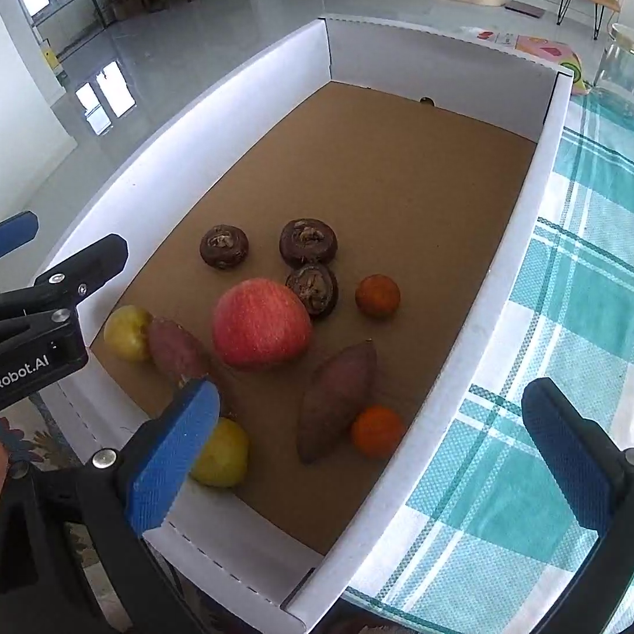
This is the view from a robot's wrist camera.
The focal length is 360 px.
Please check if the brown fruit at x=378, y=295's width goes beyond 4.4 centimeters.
No
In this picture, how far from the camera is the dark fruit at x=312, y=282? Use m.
0.255 meters
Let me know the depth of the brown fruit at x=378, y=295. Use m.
0.251 meters
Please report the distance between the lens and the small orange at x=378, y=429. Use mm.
207 millimeters
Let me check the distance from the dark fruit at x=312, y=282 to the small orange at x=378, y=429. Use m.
0.112 meters
